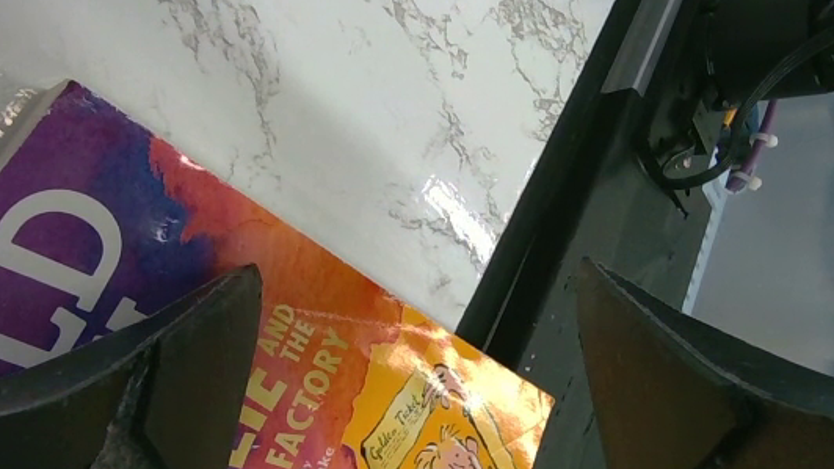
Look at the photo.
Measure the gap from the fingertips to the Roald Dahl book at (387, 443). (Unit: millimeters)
~61 millimeters.
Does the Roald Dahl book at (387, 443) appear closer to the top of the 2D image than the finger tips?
No.
